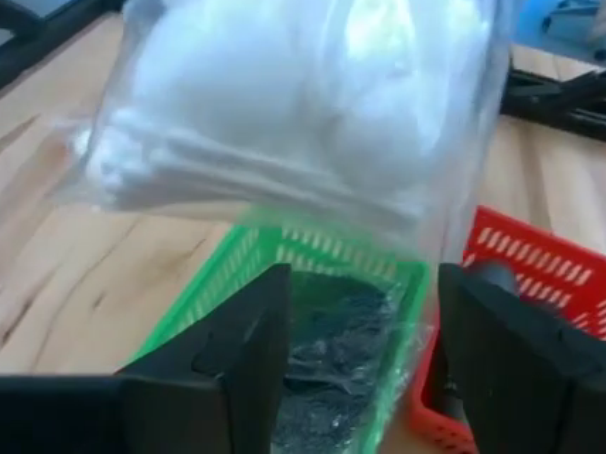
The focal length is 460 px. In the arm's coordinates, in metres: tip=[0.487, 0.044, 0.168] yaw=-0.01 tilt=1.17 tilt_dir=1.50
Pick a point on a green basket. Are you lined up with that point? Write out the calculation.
Green basket: pixel (322, 253)
Going straight down, the gripper lands: below the image
Error right in the image ≈ 0.004 m
Error up in the image ≈ 0.125 m
Image right, in the arm's axes = (cos(yaw), sin(yaw)) = (cos(-0.01), sin(-0.01)) = (1.000, -0.010)
Image up, in the arm's axes = (-sin(yaw), cos(yaw)) = (0.010, 1.000)
Move = error right × image right + error up × image up = 0.004 × (1.000, -0.010) + 0.125 × (0.010, 1.000) = (0.005, 0.125) m
Target = tip + move = (0.487, 0.044) + (0.005, 0.125) = (0.492, 0.169) m
Length of the move = √(0.005² + 0.125²) = 0.125 m
Lined up (within 0.02 m)? 0.125 ≥ 0.02, so no
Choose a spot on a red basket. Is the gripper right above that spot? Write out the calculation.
Red basket: pixel (571, 277)
Going straight down, the gripper lands: below the image
Error right in the image ≈ 0.175 m
Error up in the image ≈ 0.125 m
Image right, in the arm's axes = (cos(yaw), sin(yaw)) = (cos(-0.01), sin(-0.01)) = (1.000, -0.010)
Image up, in the arm's axes = (-sin(yaw), cos(yaw)) = (0.010, 1.000)
Move = error right × image right + error up × image up = 0.175 × (1.000, -0.010) + 0.125 × (0.010, 1.000) = (0.176, 0.123) m
Target = tip + move = (0.487, 0.044) + (0.176, 0.123) = (0.663, 0.167) m
Length of the move = √(0.176² + 0.123²) = 0.215 m
Lined up (within 0.02 m)? 0.215 ≥ 0.02, so no
